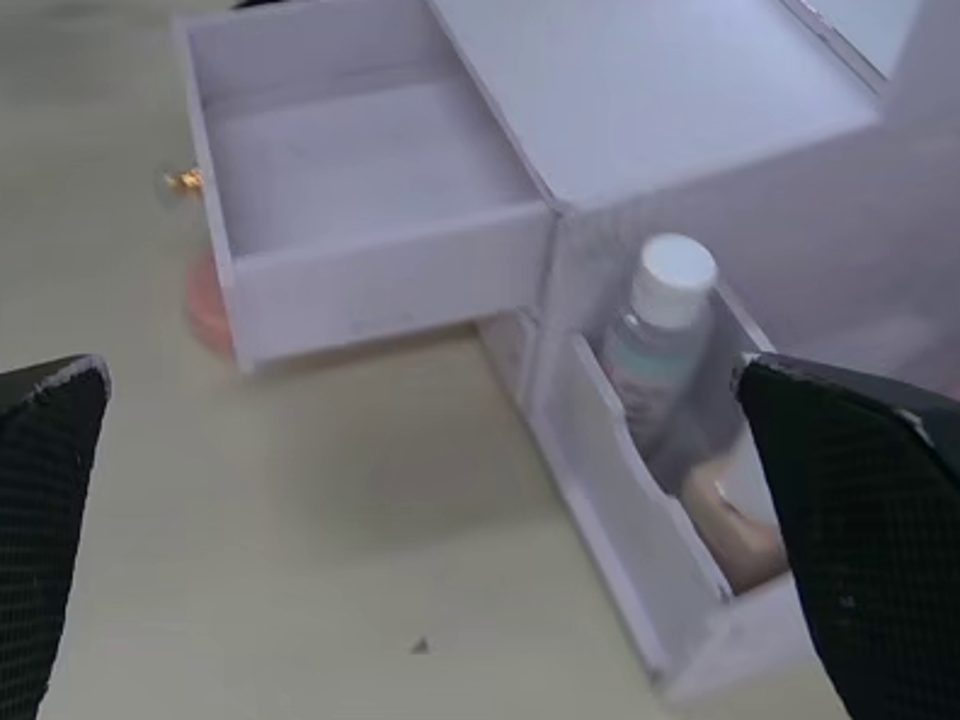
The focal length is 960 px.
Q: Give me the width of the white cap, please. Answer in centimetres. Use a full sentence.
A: The white cap has a width of 2.1 cm.
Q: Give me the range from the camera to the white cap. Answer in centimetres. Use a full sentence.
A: The distance from the camera to the white cap comes out to 28.0 cm.
